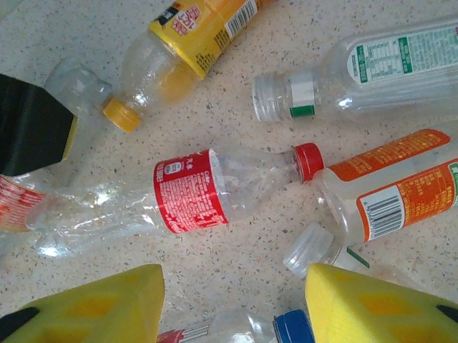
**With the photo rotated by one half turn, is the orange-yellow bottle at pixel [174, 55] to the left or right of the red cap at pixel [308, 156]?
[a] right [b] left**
a

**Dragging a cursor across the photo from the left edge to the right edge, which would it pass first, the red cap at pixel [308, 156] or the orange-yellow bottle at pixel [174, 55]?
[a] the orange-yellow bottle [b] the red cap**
a

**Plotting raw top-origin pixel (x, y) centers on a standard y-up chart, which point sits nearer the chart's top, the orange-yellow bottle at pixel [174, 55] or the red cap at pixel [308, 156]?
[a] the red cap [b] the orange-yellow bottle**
a

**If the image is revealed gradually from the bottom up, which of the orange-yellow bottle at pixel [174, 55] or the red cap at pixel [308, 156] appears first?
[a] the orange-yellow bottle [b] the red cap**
b

